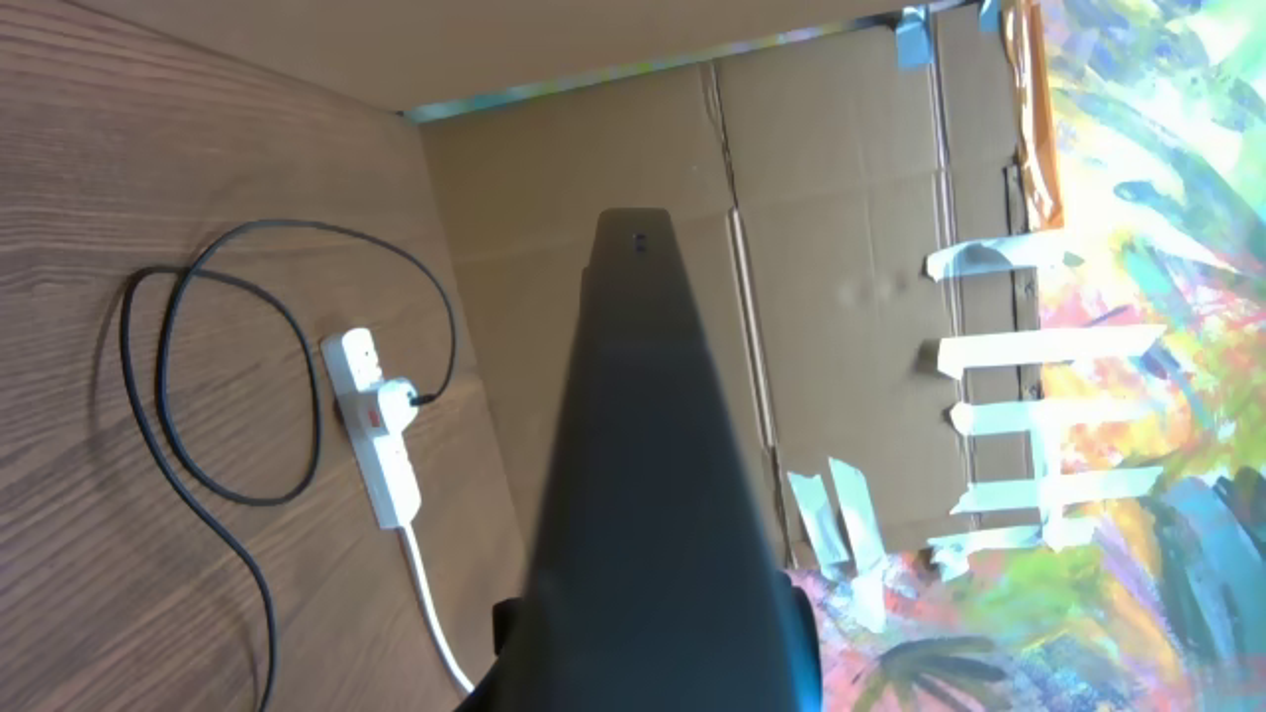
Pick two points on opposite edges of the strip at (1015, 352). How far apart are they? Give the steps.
True span ≈ 31.4 cm
Endpoints: (937, 359), (1154, 341)
Span in the image = √((1154 - 937)² + (359 - 341)²) = 218 px
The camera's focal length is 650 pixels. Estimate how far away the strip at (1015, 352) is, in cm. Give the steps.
Depth = focal length × true span / span in the image = 650 × 31.4 / 218 = 93.6 cm
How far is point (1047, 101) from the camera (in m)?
0.884
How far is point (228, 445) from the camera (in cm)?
47.5
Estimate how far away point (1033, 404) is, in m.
0.974
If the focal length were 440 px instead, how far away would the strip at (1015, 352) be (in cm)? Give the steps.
Depth = focal length × true span / span in the image = 440 × 31.4 / 218 = 63.4 cm
